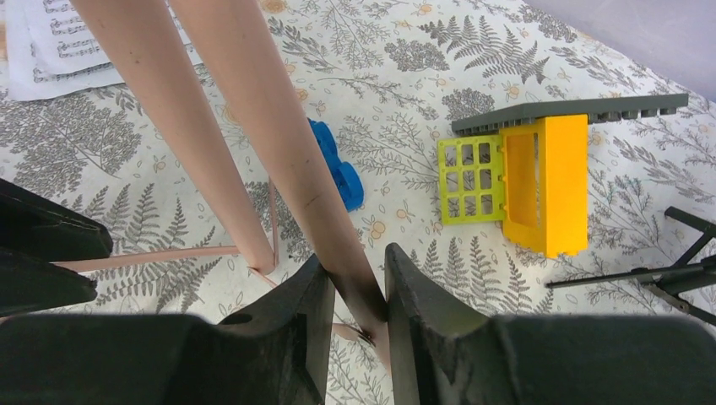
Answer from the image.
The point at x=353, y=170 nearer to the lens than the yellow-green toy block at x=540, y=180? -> No
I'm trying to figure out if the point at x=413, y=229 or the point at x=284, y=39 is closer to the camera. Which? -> The point at x=413, y=229
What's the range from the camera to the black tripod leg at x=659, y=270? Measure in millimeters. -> 253 mm
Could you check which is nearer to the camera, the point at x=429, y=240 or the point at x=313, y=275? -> The point at x=313, y=275
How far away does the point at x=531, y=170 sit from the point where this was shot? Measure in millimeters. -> 313 mm
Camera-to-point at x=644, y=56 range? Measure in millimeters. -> 431 mm
